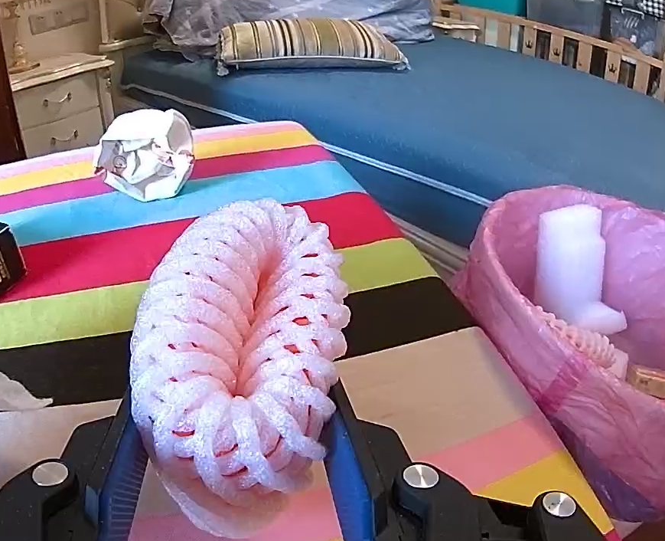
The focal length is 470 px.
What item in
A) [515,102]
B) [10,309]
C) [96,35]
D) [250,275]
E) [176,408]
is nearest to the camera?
[176,408]

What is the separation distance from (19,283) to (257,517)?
0.778 feet

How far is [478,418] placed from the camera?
0.647 ft

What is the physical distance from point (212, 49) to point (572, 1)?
243.6 centimetres

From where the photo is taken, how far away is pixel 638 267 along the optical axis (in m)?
0.338

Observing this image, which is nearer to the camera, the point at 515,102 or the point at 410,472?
the point at 410,472

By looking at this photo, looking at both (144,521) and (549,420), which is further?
(549,420)

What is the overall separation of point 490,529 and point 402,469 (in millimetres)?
21

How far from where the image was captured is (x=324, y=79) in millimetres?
1193

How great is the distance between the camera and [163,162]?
13.07 inches

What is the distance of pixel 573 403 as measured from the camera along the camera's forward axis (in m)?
0.194

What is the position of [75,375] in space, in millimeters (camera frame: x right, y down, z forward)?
(-120, 51, 197)

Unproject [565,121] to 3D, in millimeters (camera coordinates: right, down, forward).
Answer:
(597, -360, 1041)

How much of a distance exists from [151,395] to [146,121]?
27.8 centimetres

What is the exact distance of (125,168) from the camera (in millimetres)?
331

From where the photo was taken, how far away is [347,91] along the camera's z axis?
1.090 metres

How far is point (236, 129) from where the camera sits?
47.2cm

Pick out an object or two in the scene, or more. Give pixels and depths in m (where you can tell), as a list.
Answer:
- nightstand (63, 101): 1.381 m
- blue cover (461, 123): 0.928 m
- pink bag (637, 439)
- pink foam fruit net (239, 331)
